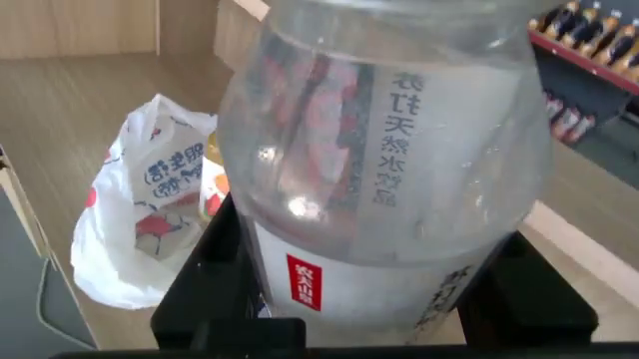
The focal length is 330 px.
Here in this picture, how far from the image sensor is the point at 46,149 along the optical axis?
1.553 feet

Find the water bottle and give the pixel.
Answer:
[390,171]

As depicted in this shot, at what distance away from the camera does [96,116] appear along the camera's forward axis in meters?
0.552

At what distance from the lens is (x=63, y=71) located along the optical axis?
1.992 feet

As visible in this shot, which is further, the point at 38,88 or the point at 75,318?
the point at 75,318

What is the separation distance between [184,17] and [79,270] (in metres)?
0.628

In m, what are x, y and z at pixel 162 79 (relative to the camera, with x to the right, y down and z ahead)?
(-0.340, -0.217, 0.706)

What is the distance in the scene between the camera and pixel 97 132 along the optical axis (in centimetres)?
52.8

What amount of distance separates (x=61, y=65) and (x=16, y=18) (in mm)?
89

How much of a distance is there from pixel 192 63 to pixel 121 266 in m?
0.595

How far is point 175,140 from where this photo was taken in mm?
477

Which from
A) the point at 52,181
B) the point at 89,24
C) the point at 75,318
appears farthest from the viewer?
the point at 75,318

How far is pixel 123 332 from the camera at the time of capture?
0.350m

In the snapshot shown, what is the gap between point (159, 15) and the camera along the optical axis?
71.0 cm

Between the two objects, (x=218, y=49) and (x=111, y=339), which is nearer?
(x=111, y=339)

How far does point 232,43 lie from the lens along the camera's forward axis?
2.503ft

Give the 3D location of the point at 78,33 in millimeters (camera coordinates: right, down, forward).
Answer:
(-478, -290, 642)

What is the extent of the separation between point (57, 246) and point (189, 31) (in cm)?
59.5
